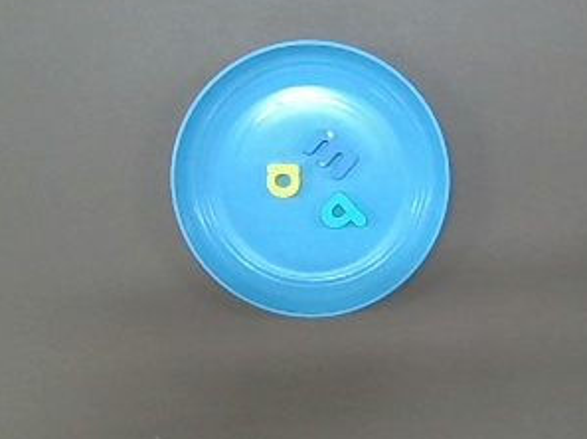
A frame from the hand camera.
object width the blue plate seen at 311,157 (cm) = 19.6
